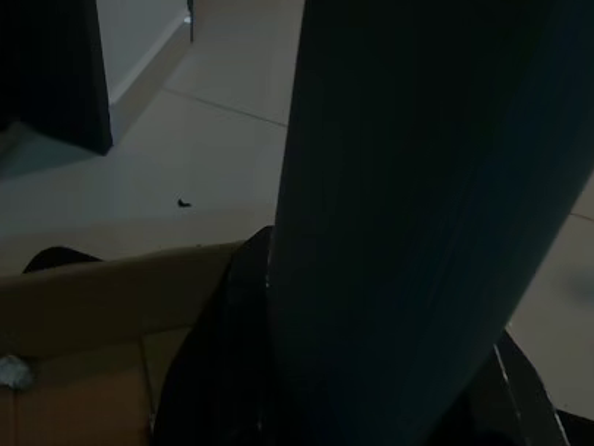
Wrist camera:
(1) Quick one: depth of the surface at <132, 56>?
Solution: Around 98.8 cm
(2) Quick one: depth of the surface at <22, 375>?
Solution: Around 73.5 cm
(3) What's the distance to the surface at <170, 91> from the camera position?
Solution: Around 113.7 cm
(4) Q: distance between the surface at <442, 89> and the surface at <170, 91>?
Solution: Around 114.4 cm
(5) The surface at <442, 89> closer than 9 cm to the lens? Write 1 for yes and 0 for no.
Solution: 1
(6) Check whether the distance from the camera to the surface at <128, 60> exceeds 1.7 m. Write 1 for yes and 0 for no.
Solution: 0
